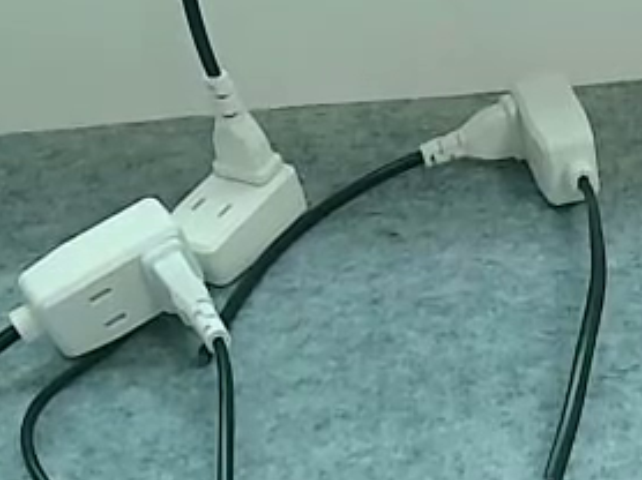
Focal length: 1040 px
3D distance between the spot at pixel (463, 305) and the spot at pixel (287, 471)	82 millimetres
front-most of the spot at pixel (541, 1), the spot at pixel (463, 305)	the spot at pixel (463, 305)
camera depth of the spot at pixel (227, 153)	360 millimetres
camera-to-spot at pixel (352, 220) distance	373 millimetres
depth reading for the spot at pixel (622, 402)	275 millimetres
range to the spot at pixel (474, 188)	379 millimetres
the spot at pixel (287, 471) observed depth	276 millimetres
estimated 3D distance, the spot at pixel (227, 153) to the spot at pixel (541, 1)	147 millimetres
